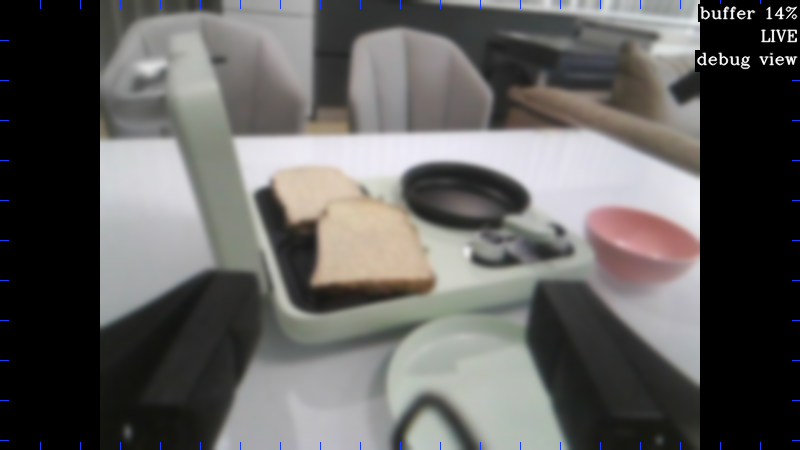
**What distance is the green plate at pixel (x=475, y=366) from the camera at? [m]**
~0.413 meters

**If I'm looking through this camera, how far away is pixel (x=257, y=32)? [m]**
~1.257 meters

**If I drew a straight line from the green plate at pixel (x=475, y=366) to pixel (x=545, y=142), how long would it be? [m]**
~0.766 meters

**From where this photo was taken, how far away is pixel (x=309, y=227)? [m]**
~0.480 meters

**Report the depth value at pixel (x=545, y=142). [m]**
~1.069 meters

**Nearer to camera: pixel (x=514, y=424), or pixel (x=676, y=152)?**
pixel (x=514, y=424)

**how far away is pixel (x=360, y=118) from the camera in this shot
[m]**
~1.302 meters

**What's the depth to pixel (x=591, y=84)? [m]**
~2.139 meters

